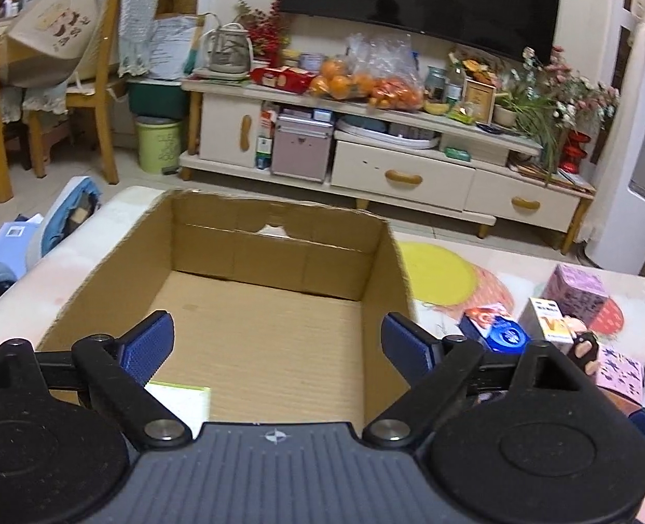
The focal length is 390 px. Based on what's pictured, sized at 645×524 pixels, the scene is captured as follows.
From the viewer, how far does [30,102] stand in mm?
1190

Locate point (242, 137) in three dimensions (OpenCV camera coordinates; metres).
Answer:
(-0.289, -0.454, 1.368)

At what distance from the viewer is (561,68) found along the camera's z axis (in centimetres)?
116.1

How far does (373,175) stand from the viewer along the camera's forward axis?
1313mm

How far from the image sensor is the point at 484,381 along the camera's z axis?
3.49 inches

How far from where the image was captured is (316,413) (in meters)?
0.283

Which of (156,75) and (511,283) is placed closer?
(511,283)

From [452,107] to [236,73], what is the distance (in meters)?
0.797

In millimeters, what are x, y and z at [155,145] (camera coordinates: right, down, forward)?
(-682, -475, 1470)

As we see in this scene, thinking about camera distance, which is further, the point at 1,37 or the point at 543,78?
the point at 543,78

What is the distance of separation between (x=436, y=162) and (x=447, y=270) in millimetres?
874

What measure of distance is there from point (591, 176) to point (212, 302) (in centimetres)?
166.8

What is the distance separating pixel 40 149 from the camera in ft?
4.430

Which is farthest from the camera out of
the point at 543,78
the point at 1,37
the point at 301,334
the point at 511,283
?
the point at 543,78

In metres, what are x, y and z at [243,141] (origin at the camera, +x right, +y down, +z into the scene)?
(-0.287, -0.439, 1.378)

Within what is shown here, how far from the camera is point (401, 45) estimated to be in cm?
119.8

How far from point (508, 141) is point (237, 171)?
0.979m

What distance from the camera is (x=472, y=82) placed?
3.979 feet

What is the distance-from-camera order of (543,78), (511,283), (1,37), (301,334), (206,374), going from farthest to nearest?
(543,78) → (1,37) → (511,283) → (301,334) → (206,374)

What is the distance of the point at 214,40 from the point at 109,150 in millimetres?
613

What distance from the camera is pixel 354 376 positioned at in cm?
32.0

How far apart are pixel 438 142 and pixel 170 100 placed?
1035 millimetres
